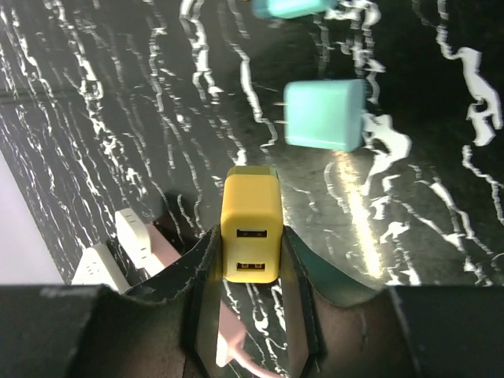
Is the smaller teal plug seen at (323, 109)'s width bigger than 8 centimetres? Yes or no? no
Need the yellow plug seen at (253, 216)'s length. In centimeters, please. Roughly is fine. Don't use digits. five centimetres
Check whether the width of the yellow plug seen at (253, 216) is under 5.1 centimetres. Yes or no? yes
